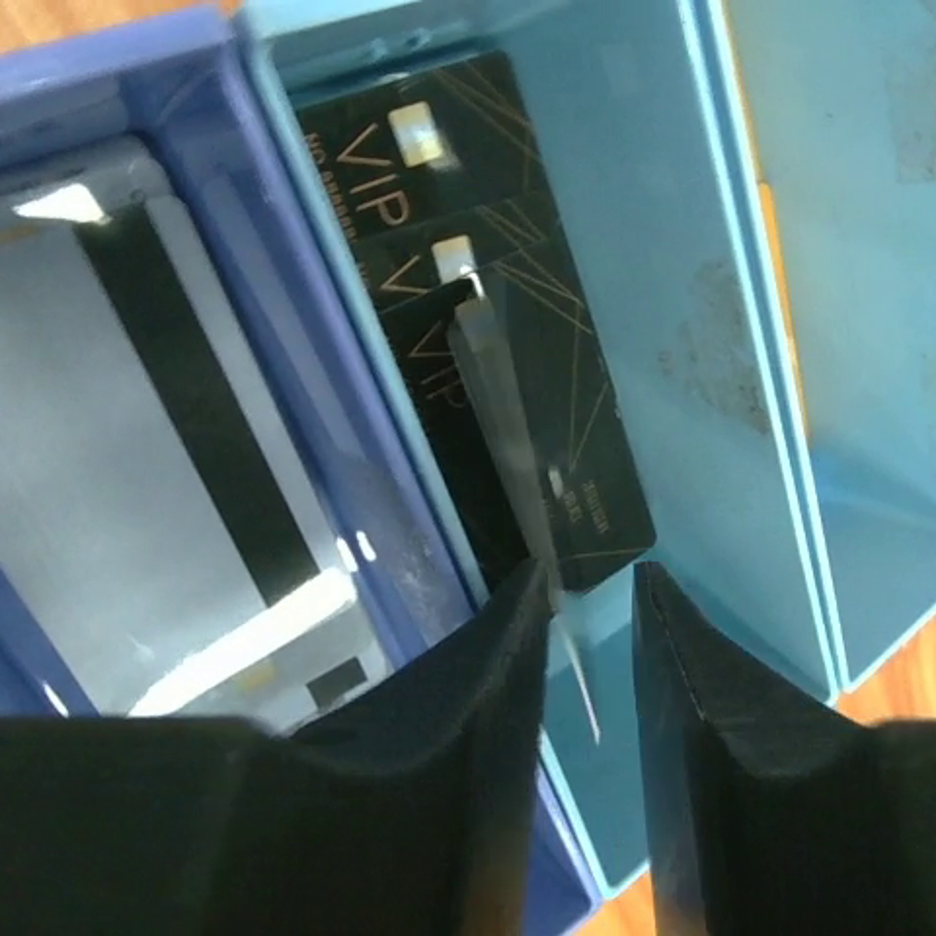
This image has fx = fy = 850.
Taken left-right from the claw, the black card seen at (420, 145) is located 4 cm left.
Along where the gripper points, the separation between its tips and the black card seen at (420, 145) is 8 cm.
